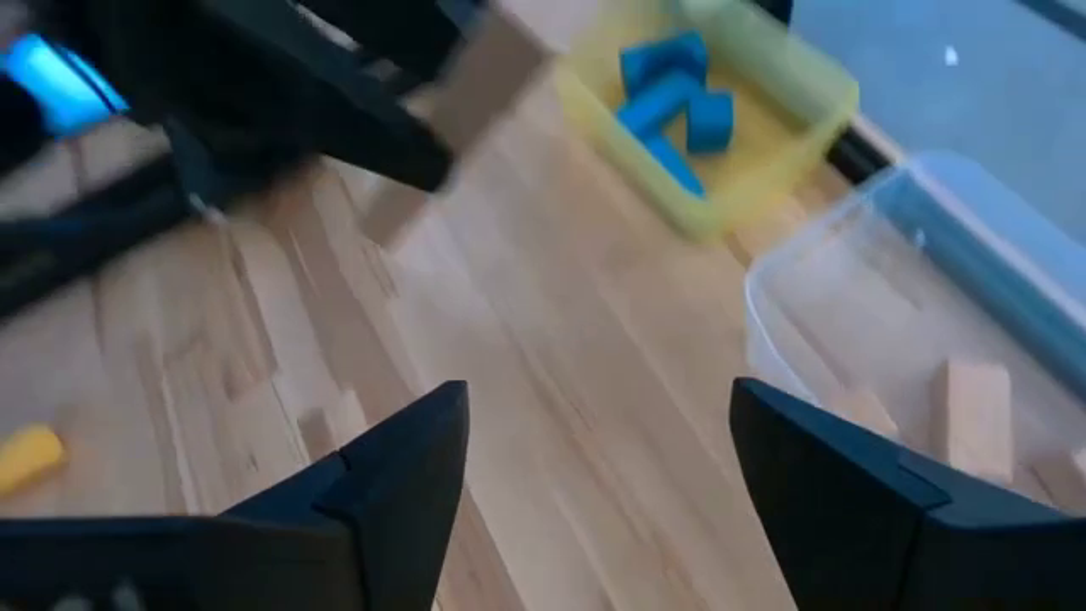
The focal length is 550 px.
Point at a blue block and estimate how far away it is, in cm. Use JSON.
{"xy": [676, 53], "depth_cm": 40.9}
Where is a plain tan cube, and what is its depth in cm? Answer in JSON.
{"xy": [971, 423], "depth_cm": 28.8}
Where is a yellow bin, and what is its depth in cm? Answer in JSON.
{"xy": [793, 90], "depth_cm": 37.4}
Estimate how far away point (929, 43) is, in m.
0.415
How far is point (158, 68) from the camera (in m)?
0.132
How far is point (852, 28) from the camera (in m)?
0.433
